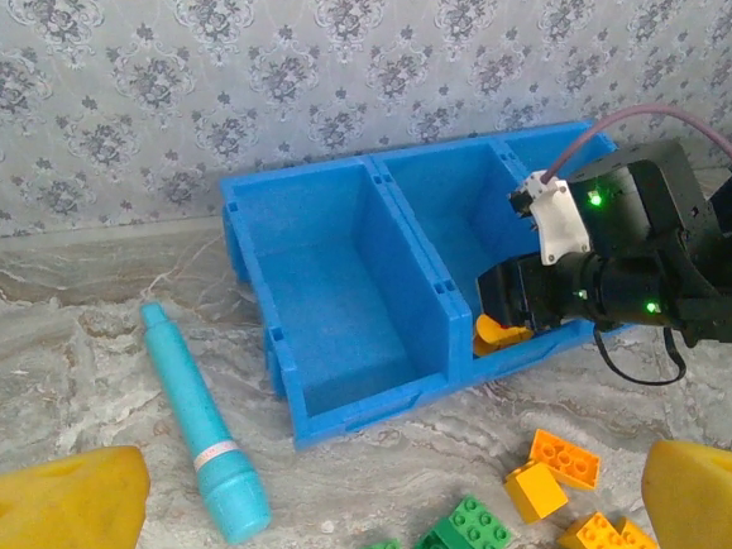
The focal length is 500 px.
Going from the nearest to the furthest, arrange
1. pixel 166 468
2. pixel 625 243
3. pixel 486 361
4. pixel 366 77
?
1. pixel 625 243
2. pixel 166 468
3. pixel 486 361
4. pixel 366 77

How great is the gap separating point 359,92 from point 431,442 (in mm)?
357

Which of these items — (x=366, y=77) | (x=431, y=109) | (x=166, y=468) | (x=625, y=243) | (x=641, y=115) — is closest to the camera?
(x=625, y=243)

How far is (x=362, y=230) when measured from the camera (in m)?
0.551

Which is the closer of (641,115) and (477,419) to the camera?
(477,419)

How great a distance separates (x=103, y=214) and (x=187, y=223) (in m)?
0.089

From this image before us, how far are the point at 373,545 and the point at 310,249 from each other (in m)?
0.310

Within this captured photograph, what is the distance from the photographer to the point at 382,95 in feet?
1.737

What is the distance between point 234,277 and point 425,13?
0.325 metres

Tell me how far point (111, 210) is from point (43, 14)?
0.702 feet

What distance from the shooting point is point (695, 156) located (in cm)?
77.3

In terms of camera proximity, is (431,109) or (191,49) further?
(431,109)

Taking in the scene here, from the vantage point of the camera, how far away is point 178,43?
43.3 cm

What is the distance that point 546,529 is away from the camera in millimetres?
426

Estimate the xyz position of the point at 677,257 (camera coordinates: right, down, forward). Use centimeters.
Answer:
(19.4, -1.1, 30.0)

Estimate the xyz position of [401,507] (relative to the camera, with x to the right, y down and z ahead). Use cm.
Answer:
(3.1, 20.2, 42.2)

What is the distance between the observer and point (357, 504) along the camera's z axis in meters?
0.420

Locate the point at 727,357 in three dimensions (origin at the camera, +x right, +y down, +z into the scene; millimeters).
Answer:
(429, 98, 564)

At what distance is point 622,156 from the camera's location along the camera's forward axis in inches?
12.88

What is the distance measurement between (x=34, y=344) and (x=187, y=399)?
16.7 centimetres

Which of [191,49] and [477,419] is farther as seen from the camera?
[477,419]

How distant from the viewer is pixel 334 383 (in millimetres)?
478

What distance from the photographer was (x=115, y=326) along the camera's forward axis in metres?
0.486
